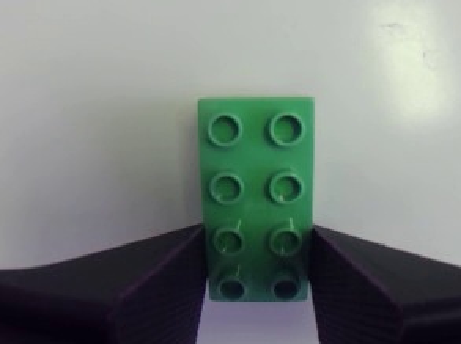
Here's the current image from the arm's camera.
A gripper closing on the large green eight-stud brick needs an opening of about 0.033 m.
